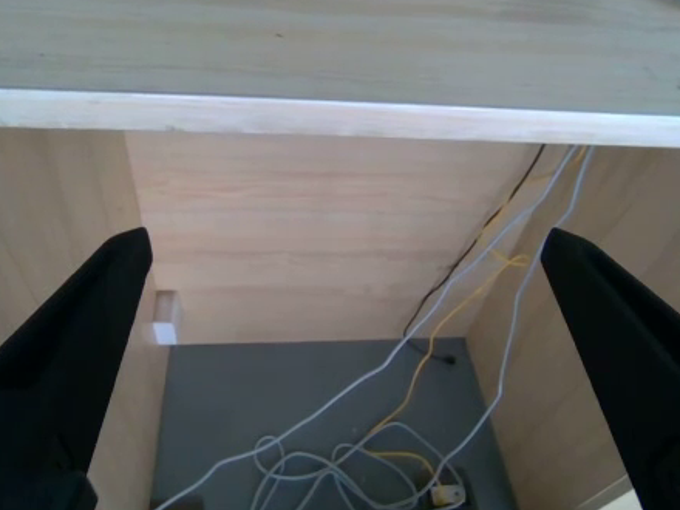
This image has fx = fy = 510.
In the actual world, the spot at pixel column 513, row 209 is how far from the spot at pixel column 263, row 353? 672 millimeters
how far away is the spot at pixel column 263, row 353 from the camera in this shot 1269 millimeters
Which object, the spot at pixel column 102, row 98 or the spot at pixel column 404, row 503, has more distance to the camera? The spot at pixel column 404, row 503
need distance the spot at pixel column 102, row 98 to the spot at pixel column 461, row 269 1015 millimeters
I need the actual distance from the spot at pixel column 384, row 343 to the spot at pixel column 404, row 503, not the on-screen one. 380 millimeters
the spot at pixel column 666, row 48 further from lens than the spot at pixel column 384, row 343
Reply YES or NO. NO
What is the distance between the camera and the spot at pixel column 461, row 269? 1155 millimeters
